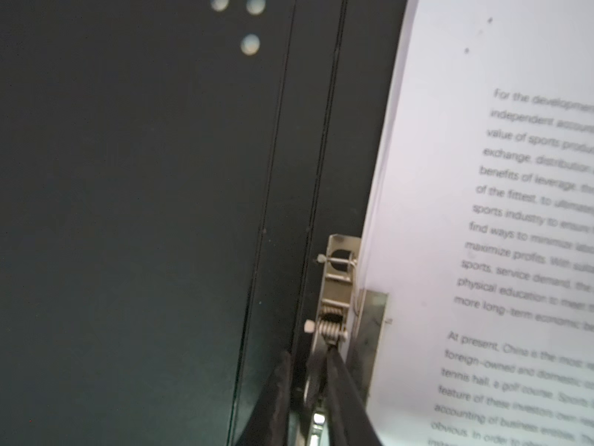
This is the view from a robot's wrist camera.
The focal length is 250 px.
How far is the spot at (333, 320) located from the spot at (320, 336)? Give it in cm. About 0.8 centimetres apart.
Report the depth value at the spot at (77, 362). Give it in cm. Approximately 10.7 centimetres.
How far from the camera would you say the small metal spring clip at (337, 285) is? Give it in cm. It's about 9.7 centimetres away.
